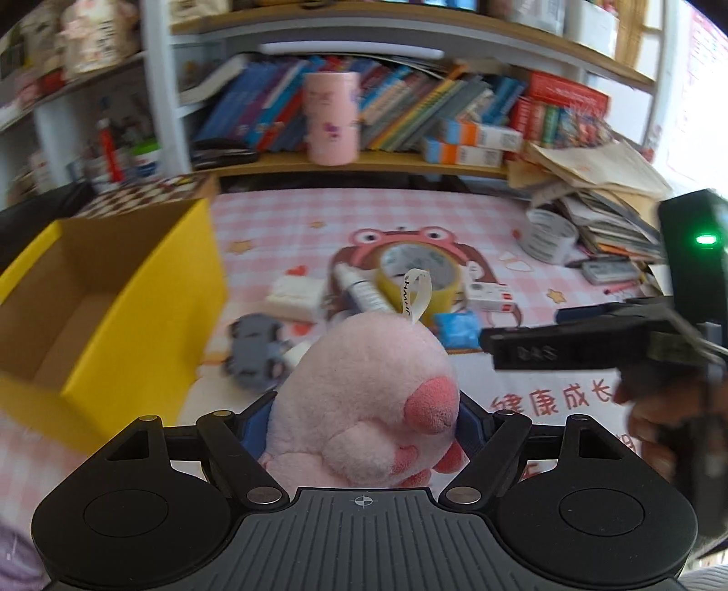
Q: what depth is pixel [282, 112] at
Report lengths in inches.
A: 21
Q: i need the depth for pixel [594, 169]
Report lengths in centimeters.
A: 42
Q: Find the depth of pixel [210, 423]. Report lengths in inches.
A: 3
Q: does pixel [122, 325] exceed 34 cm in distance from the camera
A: Nope.
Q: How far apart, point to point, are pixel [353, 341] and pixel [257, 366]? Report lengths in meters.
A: 0.15
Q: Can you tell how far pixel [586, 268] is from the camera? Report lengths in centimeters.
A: 40
